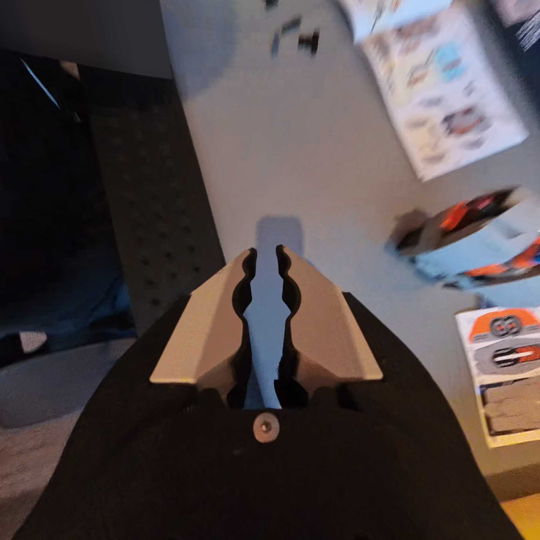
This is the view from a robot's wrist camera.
What depth does the camera see the point at x=287, y=7 at, in inches? No need to be exact.
11 in.
Now find how far the point at x=470, y=385 is from the point at x=151, y=97. (in inches) No need to be exact.
Around 18 in, point to point.
So how far away from us is the point at x=5, y=213 in this picture, in inches? No need to be exact.
Around 7 in.
Depth order question: does the point at x=470, y=385 come after the point at x=359, y=46 going away from the camera?
No
What is the Euclidean distance between the point at x=5, y=213 and the point at x=359, y=46, in inches? No need to be exact.
About 16 in, straight-line.
